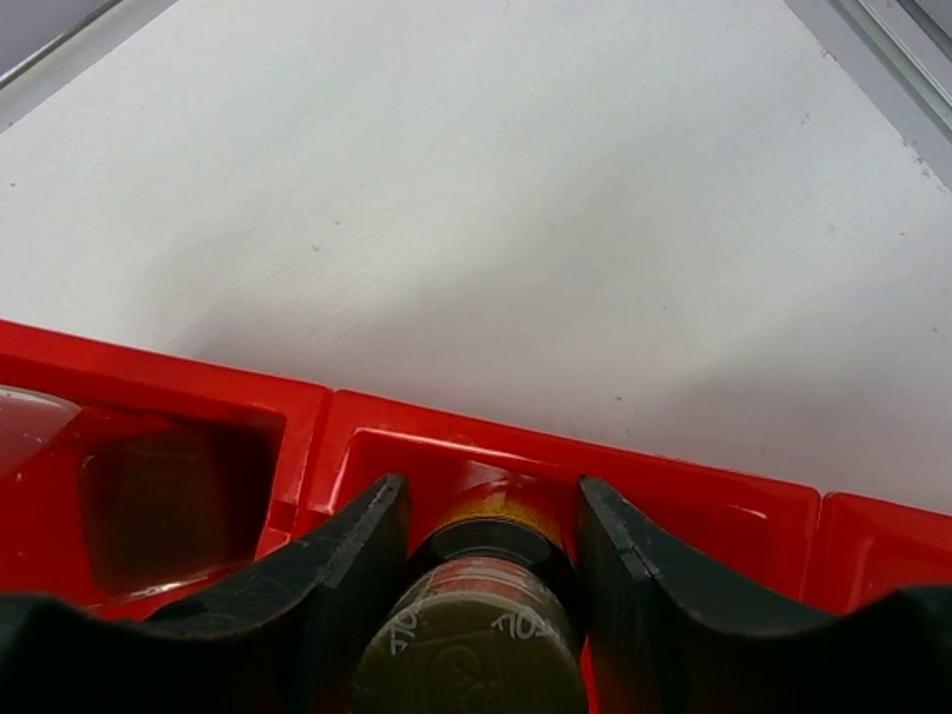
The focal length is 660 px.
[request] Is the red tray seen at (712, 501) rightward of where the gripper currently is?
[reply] Yes.
